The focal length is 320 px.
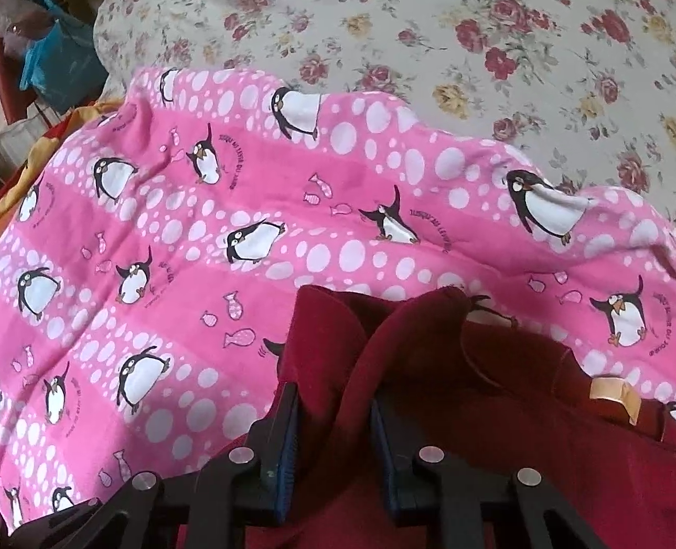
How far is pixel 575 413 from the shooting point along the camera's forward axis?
0.450 ft

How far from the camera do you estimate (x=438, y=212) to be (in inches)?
8.29

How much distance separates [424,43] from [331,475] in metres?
0.266

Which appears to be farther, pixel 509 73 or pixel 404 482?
pixel 509 73

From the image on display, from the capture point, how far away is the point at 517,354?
169 millimetres

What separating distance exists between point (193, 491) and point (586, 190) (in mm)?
226

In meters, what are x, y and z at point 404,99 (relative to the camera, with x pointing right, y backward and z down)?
(0.050, -0.213, -0.131)

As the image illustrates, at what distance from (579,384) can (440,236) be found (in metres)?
0.138

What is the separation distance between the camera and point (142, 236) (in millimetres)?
274

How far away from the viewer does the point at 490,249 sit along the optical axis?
203 millimetres

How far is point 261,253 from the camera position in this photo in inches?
10.11

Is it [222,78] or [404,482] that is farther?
[222,78]

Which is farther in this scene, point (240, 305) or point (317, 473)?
point (240, 305)

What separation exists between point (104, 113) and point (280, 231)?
0.324 m

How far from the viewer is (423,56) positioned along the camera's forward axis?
0.633 feet

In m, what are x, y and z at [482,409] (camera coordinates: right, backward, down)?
(0.076, -0.145, 0.068)

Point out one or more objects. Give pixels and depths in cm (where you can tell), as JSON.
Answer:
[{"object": "tan label", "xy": [613, 393]}, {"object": "pink blanket", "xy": [220, 253], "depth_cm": 26.6}, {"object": "floral bedspread", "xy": [430, 18]}]

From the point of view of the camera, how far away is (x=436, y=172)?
0.630 ft
